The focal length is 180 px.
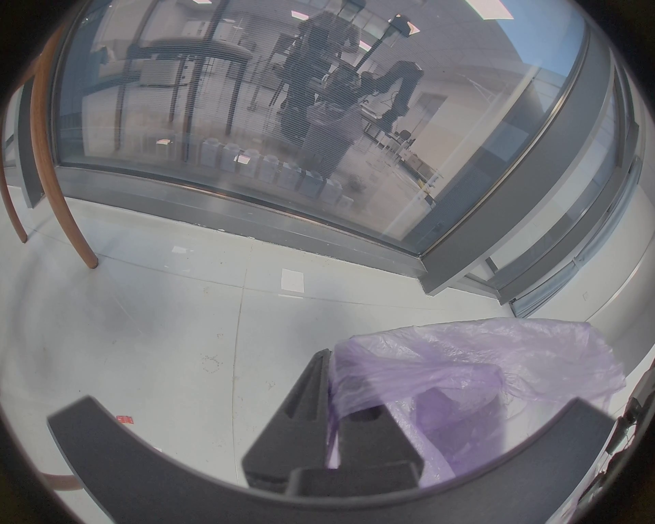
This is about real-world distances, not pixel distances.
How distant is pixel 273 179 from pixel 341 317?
38.0 cm

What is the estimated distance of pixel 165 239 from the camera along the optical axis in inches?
12.08

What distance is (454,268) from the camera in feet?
1.826

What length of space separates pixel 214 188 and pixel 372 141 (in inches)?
16.19

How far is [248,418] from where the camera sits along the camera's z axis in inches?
8.10

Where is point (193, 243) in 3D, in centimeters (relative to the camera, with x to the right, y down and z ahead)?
(-29.9, -4.3, 33.9)

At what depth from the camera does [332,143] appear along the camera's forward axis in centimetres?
35.8

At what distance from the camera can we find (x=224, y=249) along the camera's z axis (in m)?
0.374

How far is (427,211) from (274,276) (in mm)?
523

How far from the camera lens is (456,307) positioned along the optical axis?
2.406ft

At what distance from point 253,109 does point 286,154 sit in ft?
0.403

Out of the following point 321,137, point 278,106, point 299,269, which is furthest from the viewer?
point 299,269

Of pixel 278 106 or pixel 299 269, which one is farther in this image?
pixel 299 269

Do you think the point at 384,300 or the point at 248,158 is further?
the point at 384,300

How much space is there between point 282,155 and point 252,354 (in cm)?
41.9

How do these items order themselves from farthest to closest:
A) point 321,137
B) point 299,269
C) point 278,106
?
point 299,269 → point 321,137 → point 278,106

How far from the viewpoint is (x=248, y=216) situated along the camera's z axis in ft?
1.318

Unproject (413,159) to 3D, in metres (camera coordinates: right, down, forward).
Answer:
(0.225, -0.269, 0.395)

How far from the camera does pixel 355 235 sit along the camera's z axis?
0.566m

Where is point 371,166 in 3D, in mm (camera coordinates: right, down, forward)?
(114, -243, 412)

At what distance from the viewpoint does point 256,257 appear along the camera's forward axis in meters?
0.403

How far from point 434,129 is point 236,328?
616mm

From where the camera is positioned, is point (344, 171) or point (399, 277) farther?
point (399, 277)
